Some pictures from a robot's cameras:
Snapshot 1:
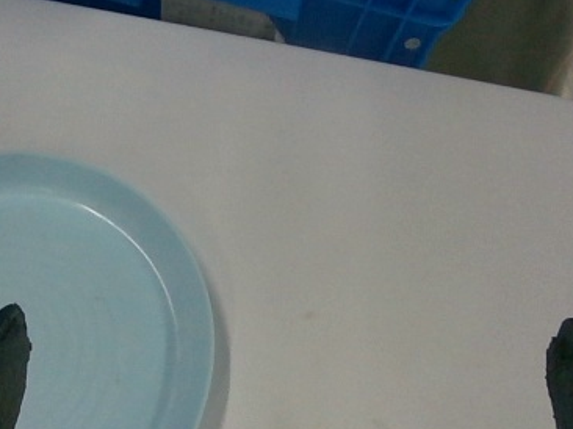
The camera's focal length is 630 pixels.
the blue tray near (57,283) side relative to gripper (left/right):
left
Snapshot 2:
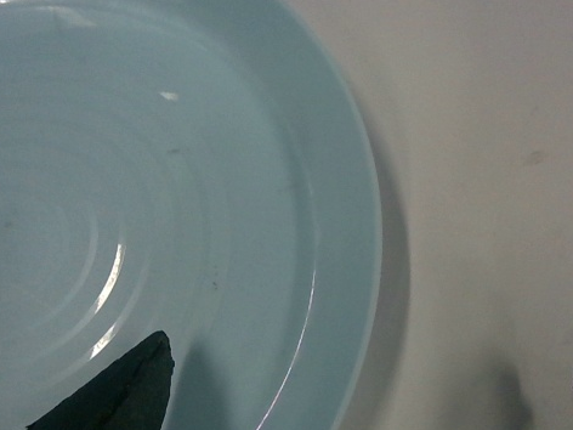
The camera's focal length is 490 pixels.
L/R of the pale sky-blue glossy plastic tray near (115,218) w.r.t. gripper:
left
